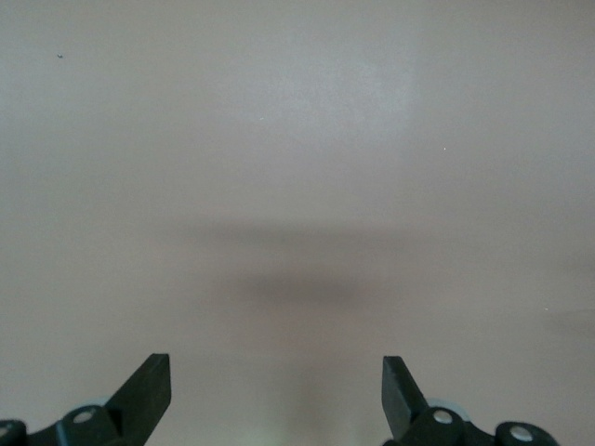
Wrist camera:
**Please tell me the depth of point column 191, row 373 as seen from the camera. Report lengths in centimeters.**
~63.3cm.

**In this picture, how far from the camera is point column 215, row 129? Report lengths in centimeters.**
~54.8cm.

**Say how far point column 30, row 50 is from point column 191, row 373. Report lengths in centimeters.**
~57.4cm.

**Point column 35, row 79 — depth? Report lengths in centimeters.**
~54.7cm.

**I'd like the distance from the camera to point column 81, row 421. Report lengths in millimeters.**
~101mm.

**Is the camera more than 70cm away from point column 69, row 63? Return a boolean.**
False

